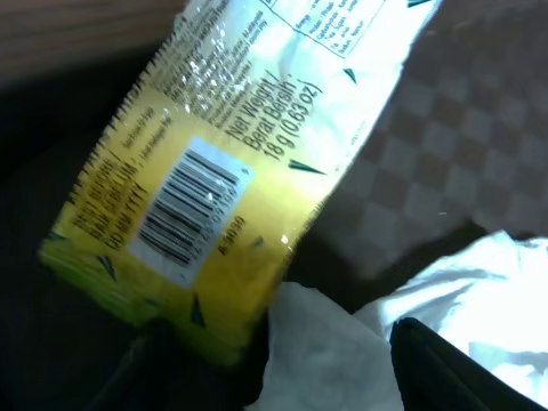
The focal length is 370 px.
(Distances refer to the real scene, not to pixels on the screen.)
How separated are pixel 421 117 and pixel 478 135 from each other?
2.3 cm

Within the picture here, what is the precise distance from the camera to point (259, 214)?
8.5cm

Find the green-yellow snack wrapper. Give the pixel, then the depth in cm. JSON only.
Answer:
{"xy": [208, 188], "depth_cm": 8.5}

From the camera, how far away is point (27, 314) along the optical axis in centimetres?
9.5

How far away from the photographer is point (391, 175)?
0.122m

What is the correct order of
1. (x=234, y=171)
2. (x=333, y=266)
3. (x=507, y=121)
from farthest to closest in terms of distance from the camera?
(x=507, y=121), (x=333, y=266), (x=234, y=171)

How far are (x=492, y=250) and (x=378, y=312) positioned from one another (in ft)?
0.146

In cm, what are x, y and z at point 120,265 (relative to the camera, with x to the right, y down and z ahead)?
(-3.7, 1.4, 8.9)

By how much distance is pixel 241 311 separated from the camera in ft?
0.287

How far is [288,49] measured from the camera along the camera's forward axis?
0.281ft

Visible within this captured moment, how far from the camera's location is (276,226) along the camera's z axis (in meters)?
0.085

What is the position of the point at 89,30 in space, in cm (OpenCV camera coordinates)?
(-5.9, -5.6, 11.9)

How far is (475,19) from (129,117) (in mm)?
140

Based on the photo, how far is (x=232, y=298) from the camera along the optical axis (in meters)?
0.087

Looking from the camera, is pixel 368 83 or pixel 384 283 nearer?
pixel 368 83

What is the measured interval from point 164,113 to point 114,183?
0.066ft

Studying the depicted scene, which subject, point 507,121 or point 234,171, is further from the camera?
point 507,121

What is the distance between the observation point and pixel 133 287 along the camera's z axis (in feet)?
0.296
